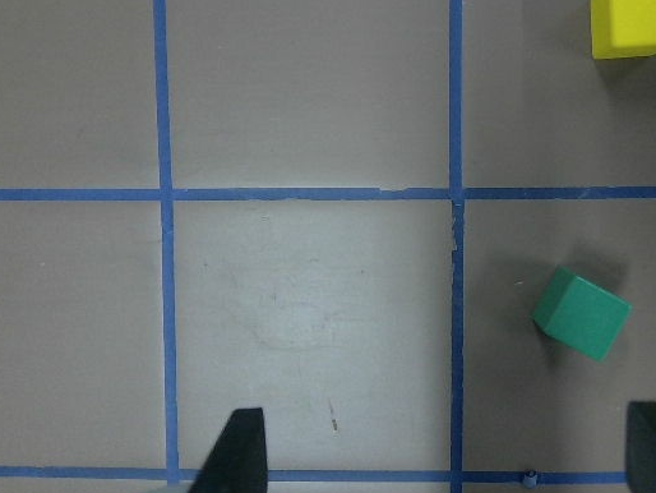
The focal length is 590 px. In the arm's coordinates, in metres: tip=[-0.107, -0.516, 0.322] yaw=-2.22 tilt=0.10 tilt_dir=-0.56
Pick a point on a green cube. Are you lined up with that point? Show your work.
Green cube: at (582, 312)
Spot straight below the gripper: (417, 268)
Gap right in the picture ≈ 0.119 m
Gap up in the picture ≈ -0.029 m
Picture right, in the arm's axes = (cos(yaw), sin(yaw)) = (cos(-2.22), sin(-2.22)) = (-0.605, -0.797)
Picture up, in the arm's axes = (-sin(yaw), cos(yaw)) = (0.797, -0.605)
Move = gap right × picture right + gap up × picture up = 0.119 × (-0.605, -0.797) + (-0.029) × (0.797, -0.605) = (-0.095, -0.077) m
Target = tip + move = (-0.107, -0.516) + (-0.095, -0.077) = (-0.202, -0.593) m
Length of the move = √((-0.095)² + (-0.077)²) = 0.122 m
Lined up (within 0.02 m)? 0.122 ≥ 0.02, so no
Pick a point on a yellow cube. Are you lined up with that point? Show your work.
Yellow cube: at (634, 15)
Spot straight below the gripper: (417, 268)
Gap right in the picture ≈ 0.159 m
Gap up in the picture ≈ 0.185 m
Picture right, in the arm's axes = (cos(yaw), sin(yaw)) = (cos(-2.22), sin(-2.22)) = (-0.605, -0.797)
Picture up, in the arm's axes = (-sin(yaw), cos(yaw)) = (0.797, -0.605)
Move = gap right × picture right + gap up × picture up = 0.159 × (-0.605, -0.797) + 0.185 × (0.797, -0.605) = (0.051, -0.239) m
Target = tip + move = (-0.107, -0.516) + (0.051, -0.239) = (-0.056, -0.755) m
Length of the move = √(0.051² + (-0.239)²) = 0.244 m
Lined up (within 0.02 m)? 0.244 ≥ 0.02, so no
